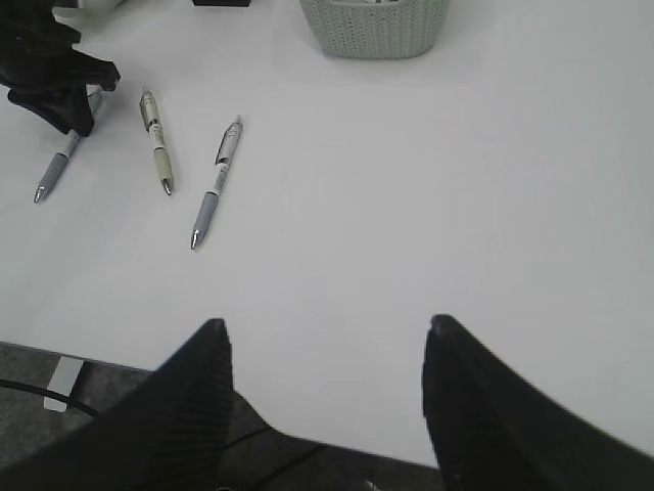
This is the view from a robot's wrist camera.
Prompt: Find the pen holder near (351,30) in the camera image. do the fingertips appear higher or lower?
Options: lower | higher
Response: lower

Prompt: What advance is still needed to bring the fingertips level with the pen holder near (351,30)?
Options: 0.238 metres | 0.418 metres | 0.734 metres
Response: 0.418 metres

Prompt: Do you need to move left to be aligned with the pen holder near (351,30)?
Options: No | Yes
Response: No

